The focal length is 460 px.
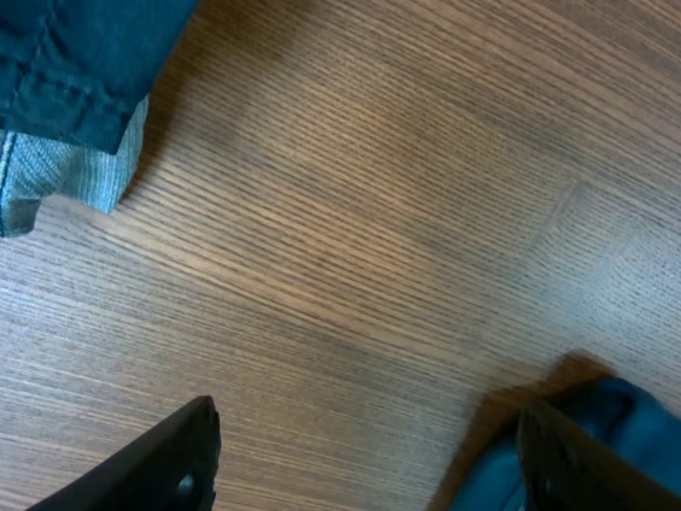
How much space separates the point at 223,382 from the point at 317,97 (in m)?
0.120

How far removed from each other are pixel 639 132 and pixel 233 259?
0.543ft

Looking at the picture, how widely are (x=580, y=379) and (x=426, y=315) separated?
3.43 inches

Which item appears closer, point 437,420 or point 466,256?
point 466,256

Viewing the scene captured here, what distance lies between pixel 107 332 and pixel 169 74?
99mm

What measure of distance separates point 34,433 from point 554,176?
0.234 meters

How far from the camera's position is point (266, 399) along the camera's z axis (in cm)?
19.9

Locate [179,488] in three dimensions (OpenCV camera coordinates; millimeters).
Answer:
(-28, 41, 81)

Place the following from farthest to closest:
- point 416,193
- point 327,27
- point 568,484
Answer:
point 416,193, point 327,27, point 568,484

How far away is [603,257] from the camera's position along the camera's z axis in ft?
0.621

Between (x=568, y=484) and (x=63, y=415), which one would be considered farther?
(x=63, y=415)

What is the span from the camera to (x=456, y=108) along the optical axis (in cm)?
16.4

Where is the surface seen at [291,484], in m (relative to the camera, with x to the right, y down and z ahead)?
(-0.023, 0.107, 0.216)

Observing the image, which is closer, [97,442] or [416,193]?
[416,193]

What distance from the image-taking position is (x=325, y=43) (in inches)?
6.07

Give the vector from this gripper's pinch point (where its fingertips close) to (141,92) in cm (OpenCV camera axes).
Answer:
(-5.0, -7.0, 1.1)

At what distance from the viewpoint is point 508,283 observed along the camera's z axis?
0.190 m

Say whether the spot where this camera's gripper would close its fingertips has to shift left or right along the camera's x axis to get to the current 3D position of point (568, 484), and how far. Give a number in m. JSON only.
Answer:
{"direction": "right", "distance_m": 0.031}

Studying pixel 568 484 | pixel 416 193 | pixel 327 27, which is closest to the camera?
pixel 568 484

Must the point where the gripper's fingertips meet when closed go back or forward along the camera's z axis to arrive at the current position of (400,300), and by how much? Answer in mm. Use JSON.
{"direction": "forward", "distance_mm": 93}

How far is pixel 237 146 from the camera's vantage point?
0.536 ft

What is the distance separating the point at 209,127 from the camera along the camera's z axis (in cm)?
16.0

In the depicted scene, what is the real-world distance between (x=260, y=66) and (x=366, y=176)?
0.171 ft

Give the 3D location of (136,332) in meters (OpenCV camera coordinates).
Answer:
(-0.079, 0.030, 0.184)

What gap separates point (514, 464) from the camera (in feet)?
0.695

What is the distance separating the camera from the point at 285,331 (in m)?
0.189

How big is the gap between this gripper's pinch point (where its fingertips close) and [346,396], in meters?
0.111
